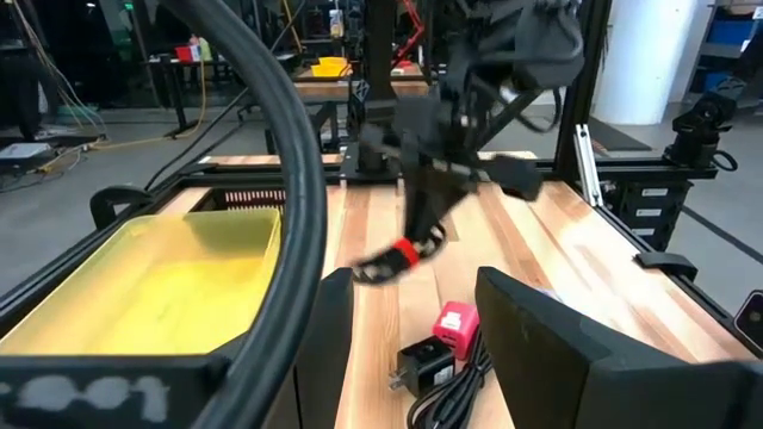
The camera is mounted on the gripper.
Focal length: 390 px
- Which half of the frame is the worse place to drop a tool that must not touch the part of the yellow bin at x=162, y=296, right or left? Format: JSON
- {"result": "left"}
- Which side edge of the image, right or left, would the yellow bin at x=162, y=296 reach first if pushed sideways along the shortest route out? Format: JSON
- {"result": "left"}
